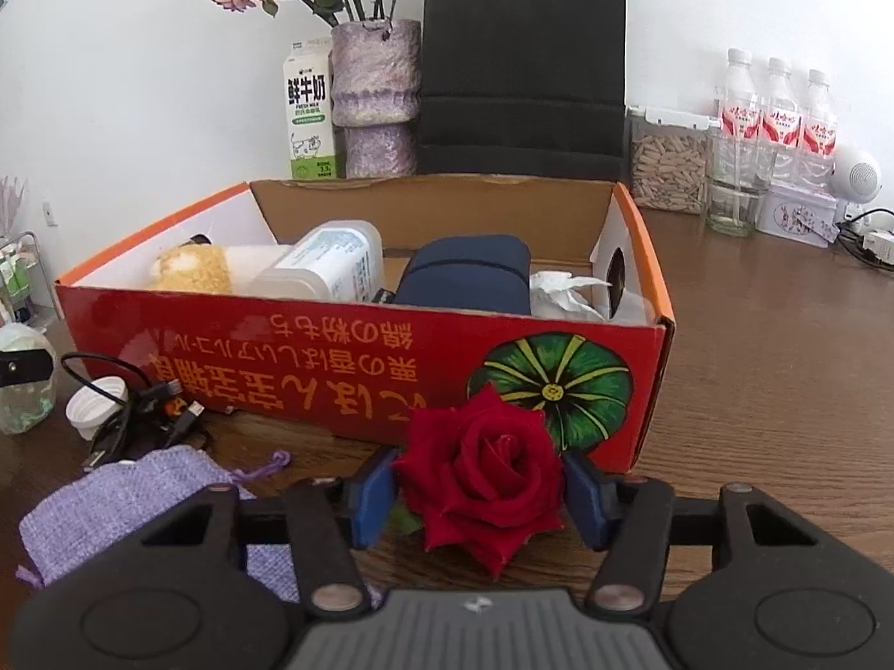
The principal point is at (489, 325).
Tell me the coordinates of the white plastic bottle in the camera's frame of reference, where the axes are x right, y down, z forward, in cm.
(-7.4, -3.5, 22.0)
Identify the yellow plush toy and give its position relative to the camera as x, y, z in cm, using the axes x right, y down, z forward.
(-18.0, -4.3, 25.5)
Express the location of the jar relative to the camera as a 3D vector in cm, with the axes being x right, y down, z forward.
(23.0, -22.4, 53.0)
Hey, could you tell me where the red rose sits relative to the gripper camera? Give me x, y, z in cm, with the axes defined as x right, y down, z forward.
(0.1, 3.5, 12.3)
